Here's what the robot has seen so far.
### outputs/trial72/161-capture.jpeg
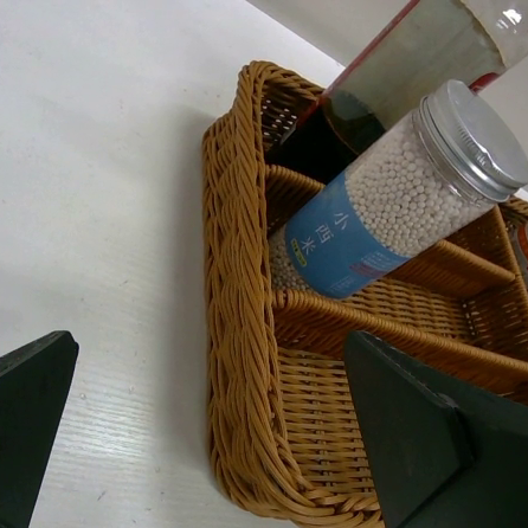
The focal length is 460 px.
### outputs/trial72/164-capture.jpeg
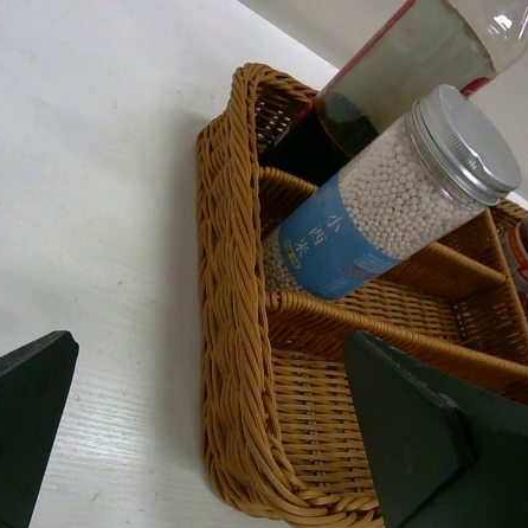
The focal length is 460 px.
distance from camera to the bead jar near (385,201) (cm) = 21
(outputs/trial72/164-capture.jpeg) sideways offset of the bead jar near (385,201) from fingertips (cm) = right by 8
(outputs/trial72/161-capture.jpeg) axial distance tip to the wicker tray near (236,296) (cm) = 7
